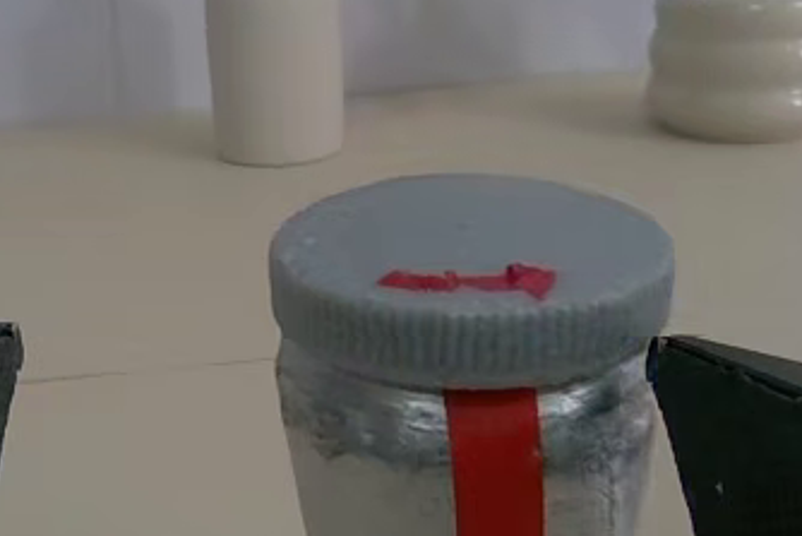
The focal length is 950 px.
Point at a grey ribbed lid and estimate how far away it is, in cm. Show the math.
Pixel: (469, 335)
Edge pixels: (272, 282), (671, 282)
Apparent size = 671 - 272 = 399 px
Physical size ~ 3.9 cm
Distance = focal length * physical size / apparent size = 950 * 3.9 / 399 = 9.3 cm
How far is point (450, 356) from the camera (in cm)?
8.7
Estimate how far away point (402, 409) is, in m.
0.090
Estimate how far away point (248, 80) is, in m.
0.558
